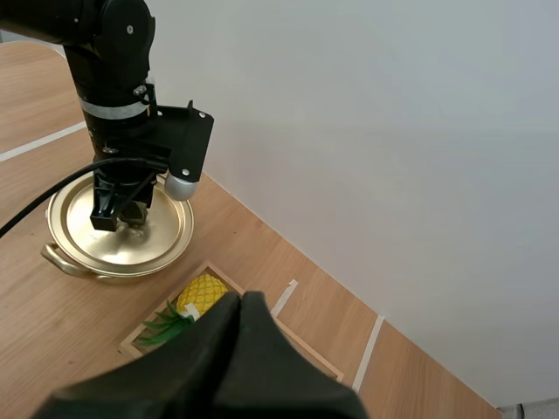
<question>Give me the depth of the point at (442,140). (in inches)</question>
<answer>15.2 inches</answer>
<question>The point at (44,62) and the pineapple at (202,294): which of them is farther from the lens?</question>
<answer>the point at (44,62)</answer>
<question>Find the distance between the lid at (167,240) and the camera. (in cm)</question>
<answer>43.9 centimetres</answer>
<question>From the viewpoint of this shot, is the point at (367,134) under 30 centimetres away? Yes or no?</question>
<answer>no</answer>
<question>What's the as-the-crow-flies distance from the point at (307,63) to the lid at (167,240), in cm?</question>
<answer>28.5 centimetres</answer>
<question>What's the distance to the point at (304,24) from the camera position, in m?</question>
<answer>0.390 metres</answer>
